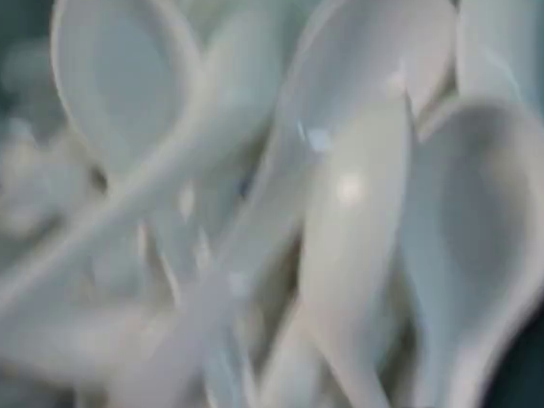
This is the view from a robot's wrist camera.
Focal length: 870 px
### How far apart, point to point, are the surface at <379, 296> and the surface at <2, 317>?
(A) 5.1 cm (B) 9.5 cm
(B)

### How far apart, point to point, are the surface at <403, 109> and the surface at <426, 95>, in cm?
1.6 cm

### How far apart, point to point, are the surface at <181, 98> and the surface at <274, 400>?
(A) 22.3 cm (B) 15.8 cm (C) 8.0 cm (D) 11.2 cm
(C)

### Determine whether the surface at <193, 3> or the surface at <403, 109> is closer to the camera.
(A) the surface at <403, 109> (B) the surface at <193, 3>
(A)

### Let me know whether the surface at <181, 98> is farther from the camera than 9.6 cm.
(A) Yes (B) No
(A)

